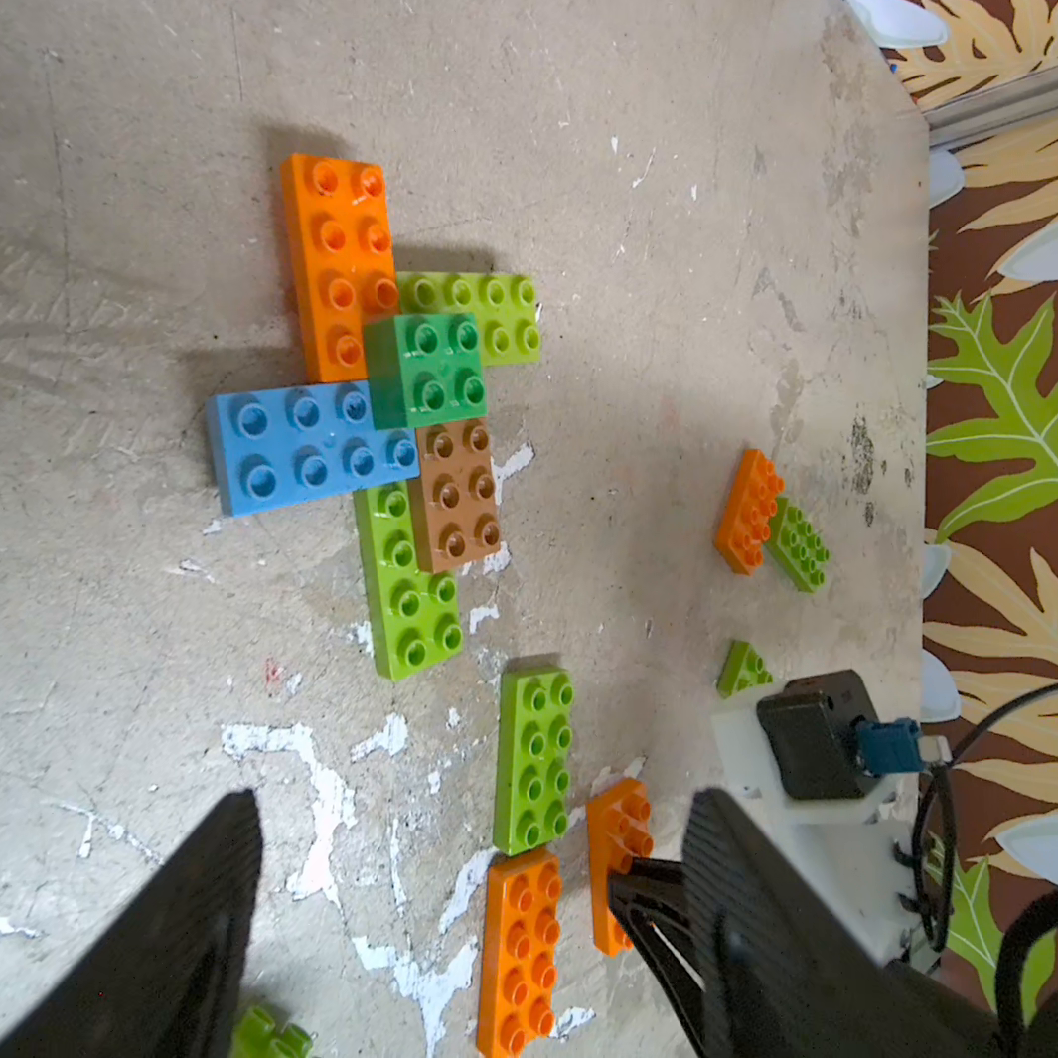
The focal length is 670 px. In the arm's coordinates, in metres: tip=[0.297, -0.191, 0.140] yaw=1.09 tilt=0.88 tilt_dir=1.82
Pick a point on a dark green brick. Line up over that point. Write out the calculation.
Dark green brick: at (427, 369)
Spot straight below the gripper: (182, 665)
Offset right in the picture ~ 0.056 m
Offset up in the picture ~ 0.081 m
Picture right, in the arm's axes = (cos(yaw), sin(yaw)) = (cos(1.09), sin(1.09)) = (0.462, 0.887)
Picture up, in the arm's axes = (-sin(yaw), cos(yaw)) = (-0.887, 0.462)
Move = offset right * picture right + offset up * picture up = 0.056 * (0.462, 0.887) + 0.081 * (-0.887, 0.462) = (-0.046, 0.087) m
New position = tip + move = (0.297, -0.191) + (-0.046, 0.087) = (0.251, -0.104) m
Distance to move = sqrt((-0.046)**2 + 0.087**2) = 0.098 m
Lined up already (within 0.02 m)? 0.098 >= 0.02, so no
